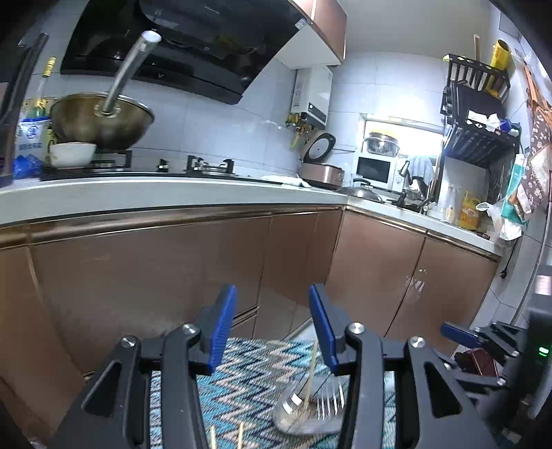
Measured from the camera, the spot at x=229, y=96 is 0.878 metres away.
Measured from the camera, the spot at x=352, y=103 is 1.431 metres away.
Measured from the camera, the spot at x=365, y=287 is 1.020 metres away.
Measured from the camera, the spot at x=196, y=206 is 0.385 metres away.
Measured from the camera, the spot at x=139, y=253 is 0.315 metres away.
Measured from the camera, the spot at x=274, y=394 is 0.312 metres away.
